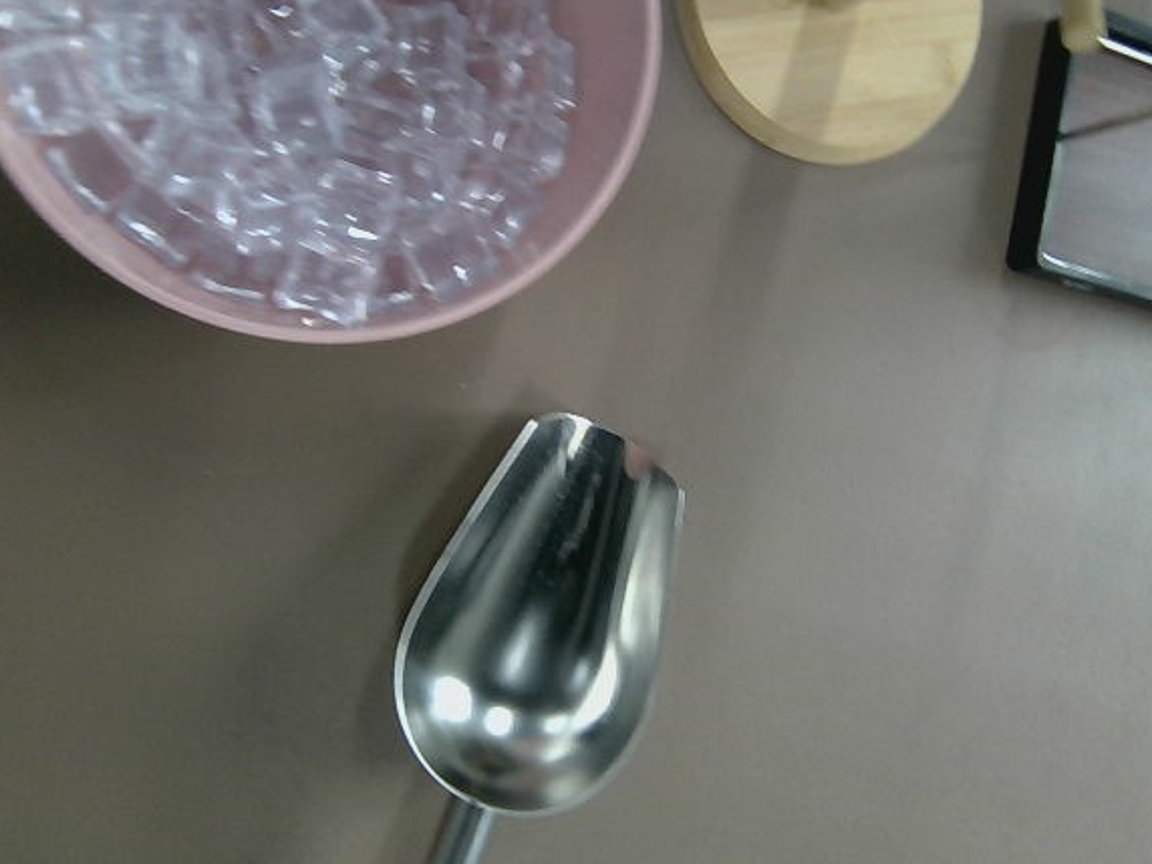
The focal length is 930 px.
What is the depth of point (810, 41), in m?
0.44
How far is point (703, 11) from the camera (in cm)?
42.3
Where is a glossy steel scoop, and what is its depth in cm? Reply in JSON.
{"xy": [544, 633], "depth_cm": 36.0}
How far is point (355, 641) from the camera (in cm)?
36.7
